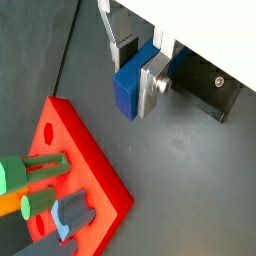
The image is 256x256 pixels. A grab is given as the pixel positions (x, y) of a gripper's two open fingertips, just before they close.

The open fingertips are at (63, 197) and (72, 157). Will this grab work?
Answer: No

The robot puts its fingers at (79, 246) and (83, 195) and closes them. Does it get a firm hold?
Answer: Yes

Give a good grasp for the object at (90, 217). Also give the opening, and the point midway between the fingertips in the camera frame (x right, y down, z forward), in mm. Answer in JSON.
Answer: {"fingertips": [[66, 194], [83, 235]], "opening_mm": 56, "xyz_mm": [-78, 100, 244]}

